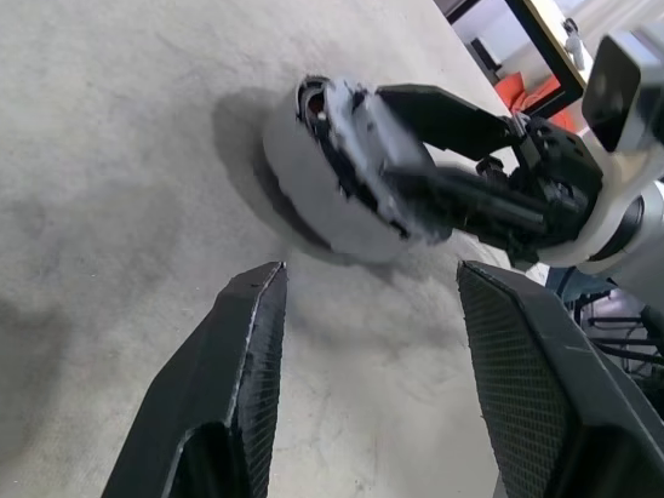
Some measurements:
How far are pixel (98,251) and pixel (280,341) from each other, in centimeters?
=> 5.2 cm
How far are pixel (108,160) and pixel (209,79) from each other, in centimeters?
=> 6.9 cm
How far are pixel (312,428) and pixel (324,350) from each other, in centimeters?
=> 2.9 cm
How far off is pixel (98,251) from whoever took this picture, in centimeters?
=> 12.1 cm
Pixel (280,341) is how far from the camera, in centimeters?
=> 12.5 cm
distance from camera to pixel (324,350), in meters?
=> 0.167 m
